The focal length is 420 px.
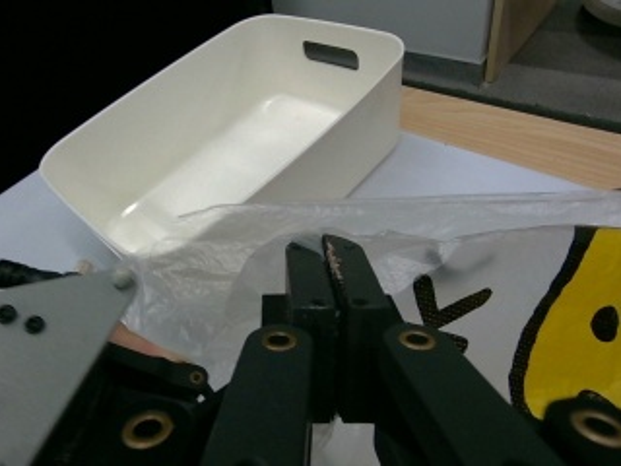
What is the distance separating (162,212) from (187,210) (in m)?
0.027

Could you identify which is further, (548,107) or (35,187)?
(548,107)

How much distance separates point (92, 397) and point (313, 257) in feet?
0.322

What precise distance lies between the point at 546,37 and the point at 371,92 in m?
1.601

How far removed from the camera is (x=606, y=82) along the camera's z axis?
1.352 m

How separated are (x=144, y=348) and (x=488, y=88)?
153.0 centimetres

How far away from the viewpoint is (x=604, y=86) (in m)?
1.340

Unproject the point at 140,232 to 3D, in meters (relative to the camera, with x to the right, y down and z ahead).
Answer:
(-0.162, -0.001, 0.390)

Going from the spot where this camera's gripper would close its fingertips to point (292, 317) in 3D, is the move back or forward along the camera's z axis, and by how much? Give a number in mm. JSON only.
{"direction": "back", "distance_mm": 34}

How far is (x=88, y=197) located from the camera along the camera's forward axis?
14.54 inches

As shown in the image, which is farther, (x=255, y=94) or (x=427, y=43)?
(x=427, y=43)

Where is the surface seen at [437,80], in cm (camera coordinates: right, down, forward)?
(45.0, -54.6, 154.2)

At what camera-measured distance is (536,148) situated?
397mm

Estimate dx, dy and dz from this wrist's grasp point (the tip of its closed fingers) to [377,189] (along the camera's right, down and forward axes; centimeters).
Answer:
(5.7, -4.4, 25.8)

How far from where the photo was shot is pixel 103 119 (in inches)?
14.39

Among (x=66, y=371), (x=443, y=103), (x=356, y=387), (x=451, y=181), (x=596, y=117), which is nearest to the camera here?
(x=356, y=387)

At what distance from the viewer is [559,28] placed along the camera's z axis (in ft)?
5.194

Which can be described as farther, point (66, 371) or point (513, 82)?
point (513, 82)

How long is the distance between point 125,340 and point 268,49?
0.372m

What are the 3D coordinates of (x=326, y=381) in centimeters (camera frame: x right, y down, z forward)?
(0.3, 2.7, 7.6)

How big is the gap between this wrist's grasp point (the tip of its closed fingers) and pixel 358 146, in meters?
0.234

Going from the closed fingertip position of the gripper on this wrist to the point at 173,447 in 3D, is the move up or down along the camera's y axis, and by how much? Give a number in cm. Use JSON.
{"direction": "down", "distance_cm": 2.0}

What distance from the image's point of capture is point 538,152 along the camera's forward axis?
39.2cm

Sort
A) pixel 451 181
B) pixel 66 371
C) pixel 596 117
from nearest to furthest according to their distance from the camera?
pixel 66 371
pixel 451 181
pixel 596 117

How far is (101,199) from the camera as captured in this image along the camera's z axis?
1.263 feet

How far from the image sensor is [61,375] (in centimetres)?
9.6
